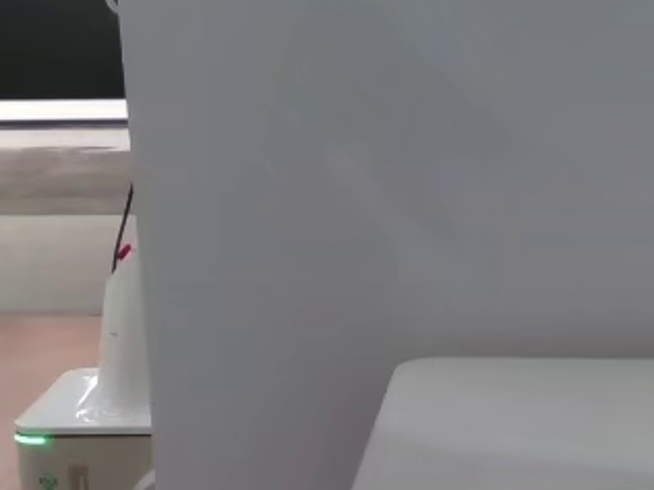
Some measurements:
The range offset of pixel (83, 50) beyond pixel (599, 52) is 406.6 centimeters.
Looking at pixel (290, 98) and pixel (71, 366), the camera sits closer to pixel (290, 98).
The range from the camera to pixel (530, 120) is 72.1 centimeters.
Straight-line distance, pixel (11, 29) to pixel (599, 52): 434.3 centimeters.
Checking pixel (11, 29) against pixel (441, 269), the one with less depth is pixel (441, 269).
The distance from pixel (83, 50) to pixel (290, 98) is 418.5 centimeters.
